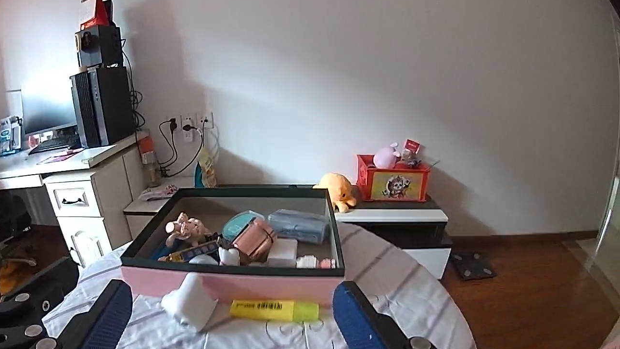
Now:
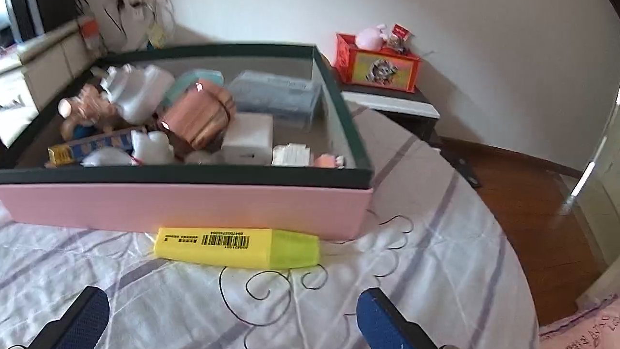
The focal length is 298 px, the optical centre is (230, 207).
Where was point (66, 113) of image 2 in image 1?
[169, 230]
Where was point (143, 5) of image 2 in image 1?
[193, 128]
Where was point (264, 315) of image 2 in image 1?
[289, 341]
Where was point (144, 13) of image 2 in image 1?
[193, 136]
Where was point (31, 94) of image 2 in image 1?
[96, 197]
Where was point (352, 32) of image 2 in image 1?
[371, 151]
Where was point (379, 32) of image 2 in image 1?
[393, 150]
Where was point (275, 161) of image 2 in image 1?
[297, 265]
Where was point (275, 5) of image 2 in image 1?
[305, 132]
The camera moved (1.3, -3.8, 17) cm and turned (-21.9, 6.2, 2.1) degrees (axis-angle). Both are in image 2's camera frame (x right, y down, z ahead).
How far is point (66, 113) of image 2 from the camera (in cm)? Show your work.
Same point in image 1: (169, 230)
Lens distortion: too large to triangulate
Depth ≈ 22.8 cm
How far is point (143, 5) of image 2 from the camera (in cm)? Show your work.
Same point in image 1: (193, 128)
Lens distortion: too large to triangulate
Depth ≈ 102.8 cm
